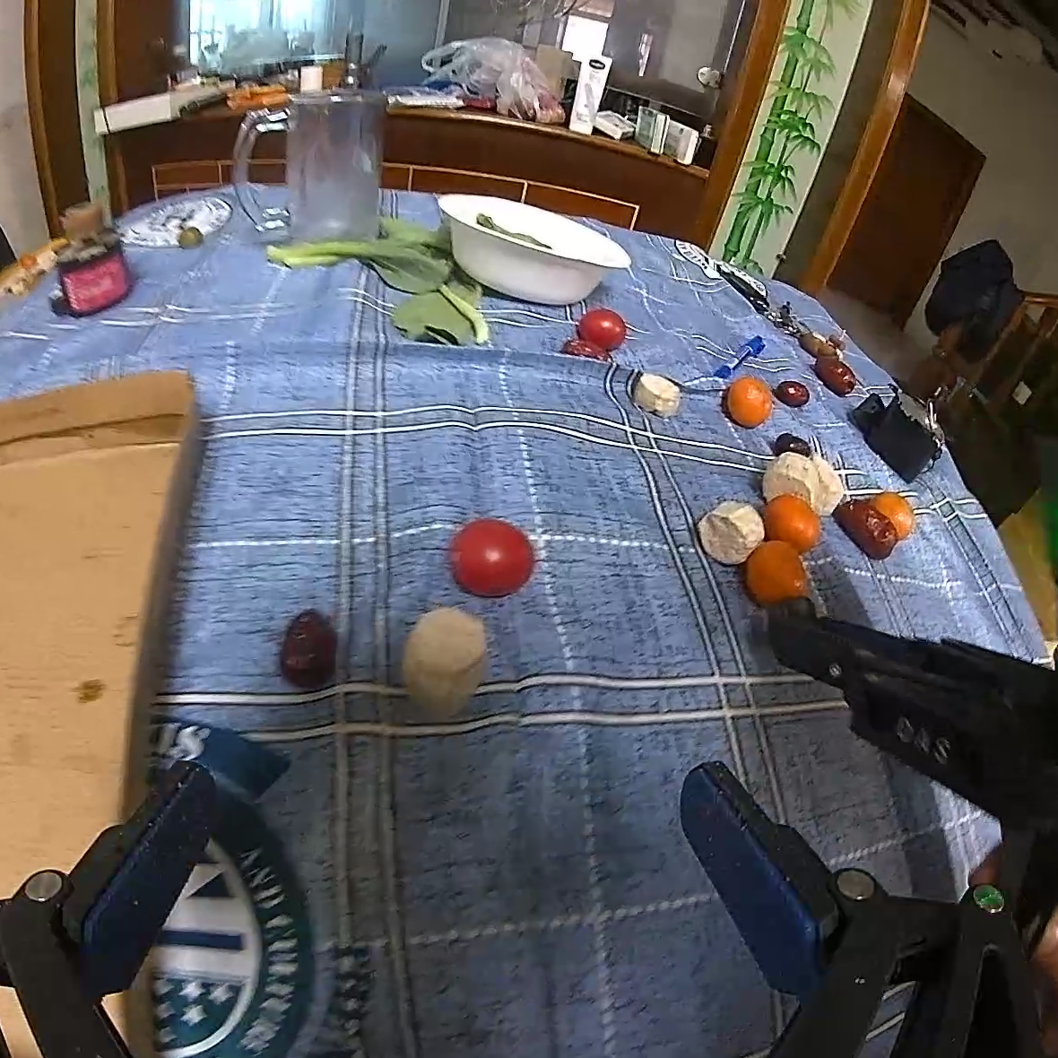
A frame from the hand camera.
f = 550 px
- Pretend the robot grabs the white bowl near column 530, row 256 and brings it to the dark date near column 307, row 648. Does the gripper carry it left or right in the frame?
1: left 2: right
- 1: left
- The small jar near column 95, row 279 doesn't move. Which direction in the frame, up or down, does the dark date near column 307, row 648 have to travel to reach it?
1: up 2: down
- 1: up
- Does the tomato near column 491, row 557 have a width larger than 60 millimetres?
1: Yes 2: No
- 2: No
- In the photo, is the small jar near column 95, row 279 further right or further left than the dark date near column 307, row 648?
1: left 2: right
- 1: left
